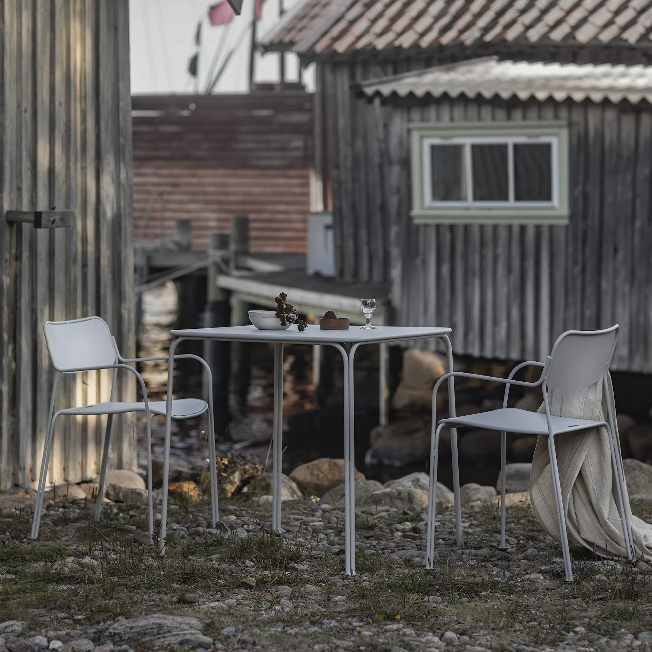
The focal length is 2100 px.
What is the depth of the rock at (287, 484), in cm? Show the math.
Endpoints: (247, 485), (302, 492)
True size ≈ 38.2 cm
Apparent size = √((302 − 247)² + (492 − 485)²) = 55 px
Depth = focal length × true size ÷ apparent size = 2100 × 38.2 ÷ 55 = 1458.5 cm
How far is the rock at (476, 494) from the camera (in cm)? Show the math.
Endpoints: (460, 496), (496, 490)
True size ≈ 24.9 cm
Apparent size = √((496 − 460)² + (496 − 490)²) = 36 px
Depth = focal length × true size ÷ apparent size = 2100 × 24.9 ÷ 36 = 1452.5 cm
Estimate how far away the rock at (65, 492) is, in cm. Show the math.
Endpoints: (44, 495), (86, 494)
True size ≈ 25.6 cm
Apparent size = √((86 − 44)² + (495 − 494)²) = 42 px
Depth = focal length × true size ÷ apparent size = 2100 × 25.6 ÷ 42 = 1280.0 cm
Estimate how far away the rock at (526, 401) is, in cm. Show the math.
Endpoints: (516, 402), (542, 402)
True size ≈ 30.0 cm
Apparent size = 542 − 516 = 26 px
Depth = focal length × true size ÷ apparent size = 2100 × 30.0 ÷ 26 = 2423.1 cm
